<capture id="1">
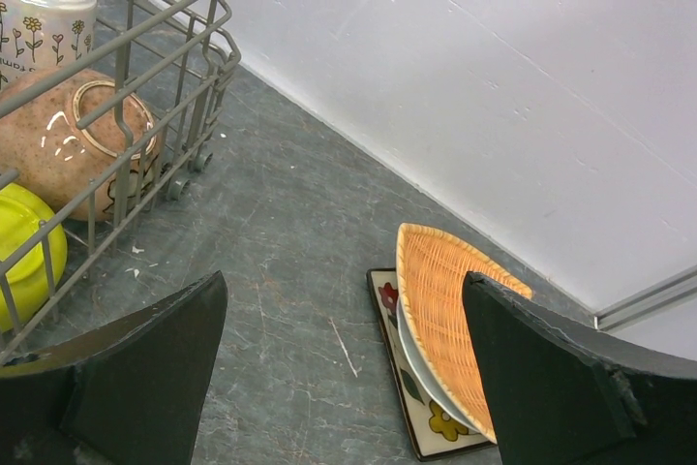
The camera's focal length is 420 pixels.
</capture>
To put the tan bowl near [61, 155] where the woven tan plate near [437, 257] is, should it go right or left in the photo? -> right
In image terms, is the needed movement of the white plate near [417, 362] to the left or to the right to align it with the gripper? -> left
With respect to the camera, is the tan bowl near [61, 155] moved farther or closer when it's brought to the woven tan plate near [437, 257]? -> farther
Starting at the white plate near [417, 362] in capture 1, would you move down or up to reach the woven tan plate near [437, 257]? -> up
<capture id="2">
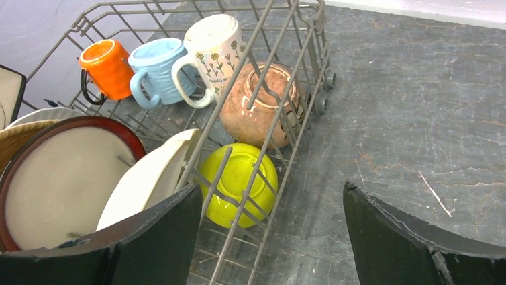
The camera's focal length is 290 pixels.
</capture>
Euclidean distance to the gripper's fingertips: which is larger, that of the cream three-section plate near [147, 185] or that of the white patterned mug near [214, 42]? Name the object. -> white patterned mug
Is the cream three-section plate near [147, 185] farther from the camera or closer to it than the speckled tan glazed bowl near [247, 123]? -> closer
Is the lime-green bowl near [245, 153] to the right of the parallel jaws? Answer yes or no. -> No
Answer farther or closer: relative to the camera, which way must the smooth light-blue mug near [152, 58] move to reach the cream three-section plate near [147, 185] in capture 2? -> closer
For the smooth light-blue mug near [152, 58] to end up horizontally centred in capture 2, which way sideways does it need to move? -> right
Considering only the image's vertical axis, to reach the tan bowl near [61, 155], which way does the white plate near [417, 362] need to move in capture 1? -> up
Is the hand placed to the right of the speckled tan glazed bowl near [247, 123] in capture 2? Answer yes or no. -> Yes
